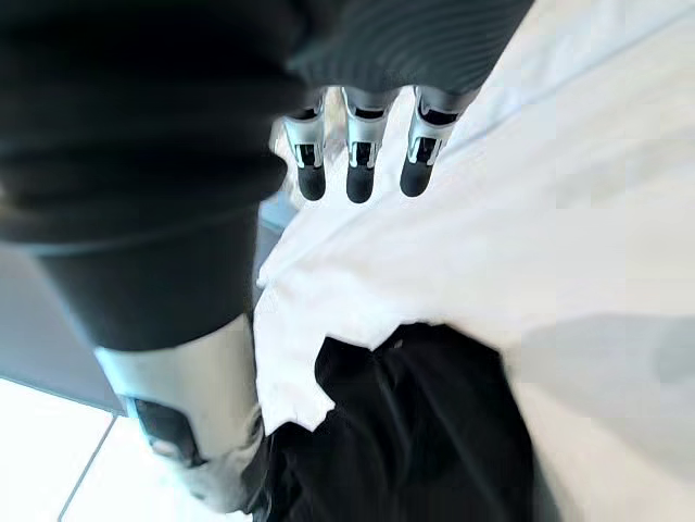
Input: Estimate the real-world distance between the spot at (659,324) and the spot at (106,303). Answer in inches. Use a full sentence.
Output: A straight line from the spot at (659,324) to the spot at (106,303) would be 10.2 inches long.
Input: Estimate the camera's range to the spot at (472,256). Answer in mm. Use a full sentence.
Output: Along the camera's viewing axis, the spot at (472,256) is 330 millimeters out.
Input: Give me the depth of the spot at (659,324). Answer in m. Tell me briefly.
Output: The spot at (659,324) is at a depth of 0.184 meters.
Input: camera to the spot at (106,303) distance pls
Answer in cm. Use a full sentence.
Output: From the lens, the spot at (106,303) is about 6.5 centimeters away.
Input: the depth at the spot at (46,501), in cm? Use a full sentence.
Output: The distance from the camera to the spot at (46,501) is 118.4 centimeters.
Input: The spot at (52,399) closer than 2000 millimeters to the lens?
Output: yes
